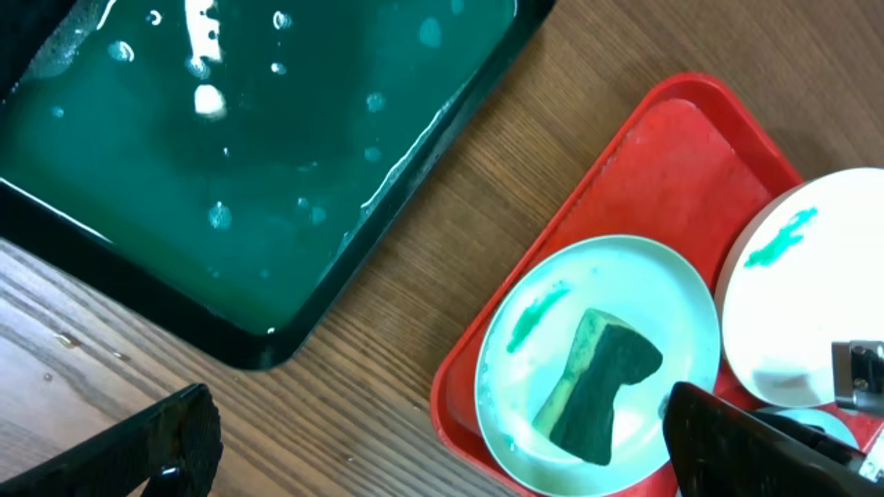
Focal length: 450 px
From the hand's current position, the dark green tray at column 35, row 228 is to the left.
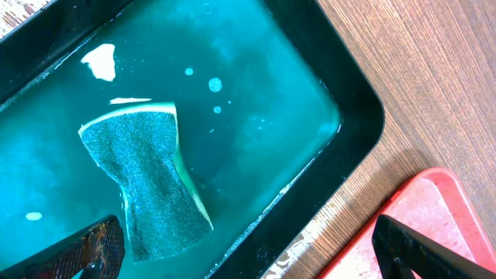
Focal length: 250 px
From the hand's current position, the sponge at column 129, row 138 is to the left.
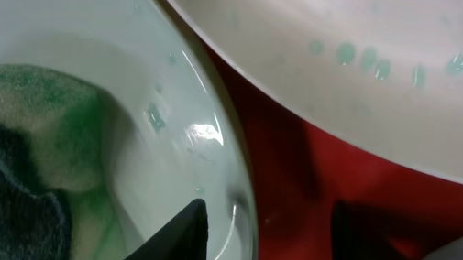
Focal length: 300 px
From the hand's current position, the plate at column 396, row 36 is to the right.
